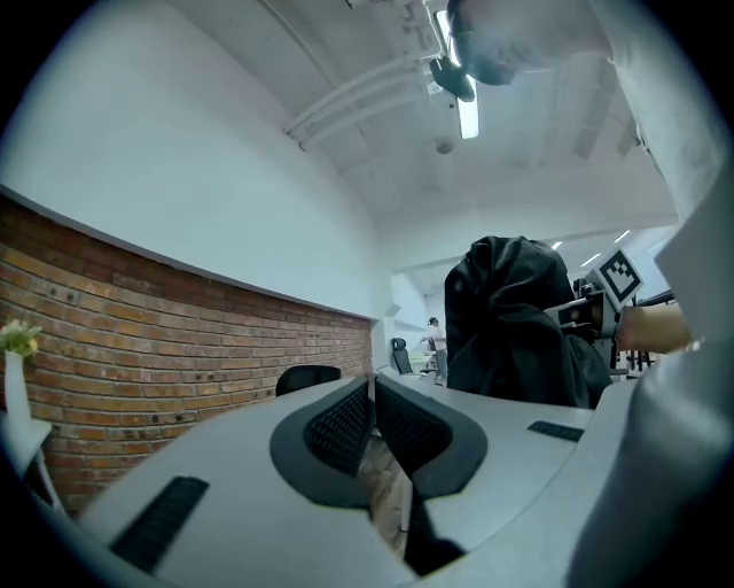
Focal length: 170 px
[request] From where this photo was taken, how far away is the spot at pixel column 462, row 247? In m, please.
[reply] 2.143 m
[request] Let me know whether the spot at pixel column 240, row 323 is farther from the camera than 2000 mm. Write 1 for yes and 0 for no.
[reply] 0
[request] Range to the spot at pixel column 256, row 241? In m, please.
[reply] 0.833 m
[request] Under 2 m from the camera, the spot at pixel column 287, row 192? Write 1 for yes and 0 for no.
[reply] 1
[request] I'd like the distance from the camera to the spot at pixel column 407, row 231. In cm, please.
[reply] 248.6 cm
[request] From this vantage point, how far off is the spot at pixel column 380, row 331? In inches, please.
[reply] 87.1 in
